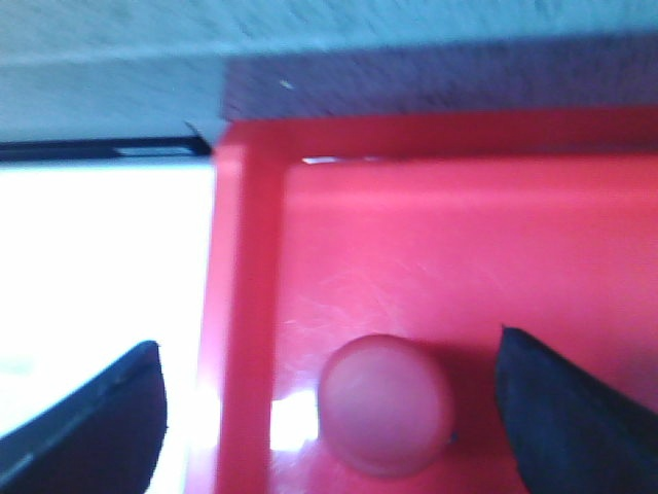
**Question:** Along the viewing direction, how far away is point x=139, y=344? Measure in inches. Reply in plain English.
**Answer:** The camera is 4.4 inches from point x=139, y=344.

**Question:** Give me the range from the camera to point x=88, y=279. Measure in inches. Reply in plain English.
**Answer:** Approximately 9.9 inches.

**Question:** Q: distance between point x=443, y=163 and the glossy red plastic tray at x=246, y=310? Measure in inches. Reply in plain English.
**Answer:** Looks like 4.3 inches.

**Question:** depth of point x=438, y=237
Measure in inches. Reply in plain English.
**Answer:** About 8.8 inches.

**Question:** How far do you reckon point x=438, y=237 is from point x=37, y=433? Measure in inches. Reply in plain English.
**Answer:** Estimated: 6.9 inches.

